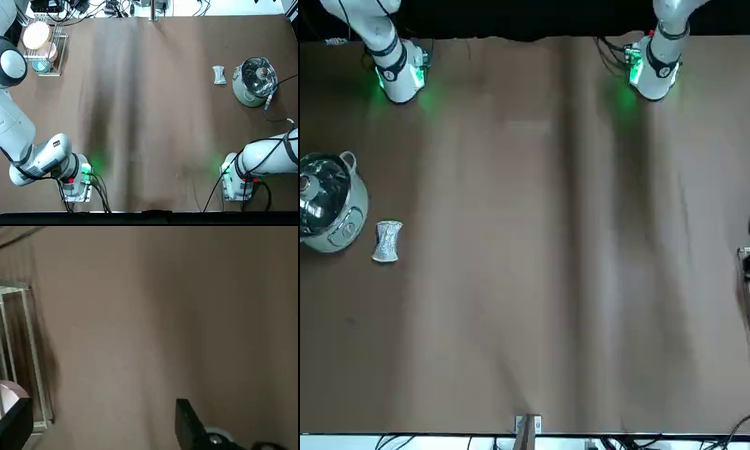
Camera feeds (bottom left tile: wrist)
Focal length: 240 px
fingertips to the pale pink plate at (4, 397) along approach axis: 22.9 cm
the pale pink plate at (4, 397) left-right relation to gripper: left
